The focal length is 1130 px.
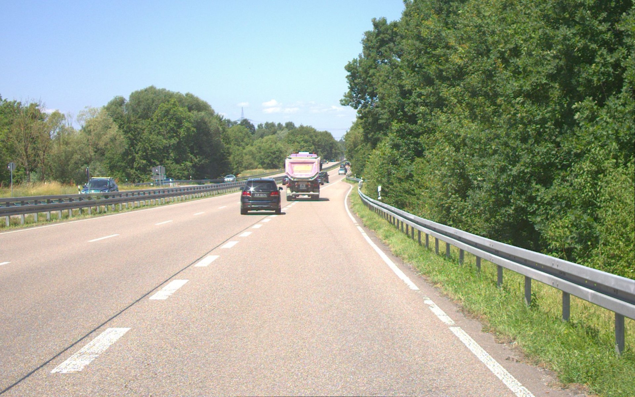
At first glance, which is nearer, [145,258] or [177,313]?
[177,313]

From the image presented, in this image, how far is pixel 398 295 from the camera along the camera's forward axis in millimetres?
15676

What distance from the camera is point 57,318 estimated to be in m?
12.9

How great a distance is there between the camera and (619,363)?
8.35 m

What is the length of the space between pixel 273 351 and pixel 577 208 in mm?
11794

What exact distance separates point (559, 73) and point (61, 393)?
16.2m

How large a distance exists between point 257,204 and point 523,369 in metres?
43.3

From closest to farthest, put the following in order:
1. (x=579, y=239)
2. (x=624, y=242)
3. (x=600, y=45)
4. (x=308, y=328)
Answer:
(x=308, y=328) → (x=624, y=242) → (x=579, y=239) → (x=600, y=45)

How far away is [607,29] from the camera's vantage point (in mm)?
21383

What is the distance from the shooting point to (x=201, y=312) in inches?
528

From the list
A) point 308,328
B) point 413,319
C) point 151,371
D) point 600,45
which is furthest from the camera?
point 600,45

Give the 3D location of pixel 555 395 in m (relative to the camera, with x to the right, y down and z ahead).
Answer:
(1.76, 1.47, 8.31)

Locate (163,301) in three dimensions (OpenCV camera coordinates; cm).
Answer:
(-197, 138, 1471)

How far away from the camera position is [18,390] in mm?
8633

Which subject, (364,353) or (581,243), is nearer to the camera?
(364,353)

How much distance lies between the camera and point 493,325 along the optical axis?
40.4 feet

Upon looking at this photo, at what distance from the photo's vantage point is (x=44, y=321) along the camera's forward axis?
1255 centimetres

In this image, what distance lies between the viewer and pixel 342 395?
27.1 ft

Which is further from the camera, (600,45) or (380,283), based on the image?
(600,45)

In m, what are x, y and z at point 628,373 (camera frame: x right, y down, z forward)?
(2.31, 1.31, 8.34)

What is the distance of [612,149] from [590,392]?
11795mm

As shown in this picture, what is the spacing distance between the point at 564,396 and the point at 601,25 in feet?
46.7

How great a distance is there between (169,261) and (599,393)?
1436 cm
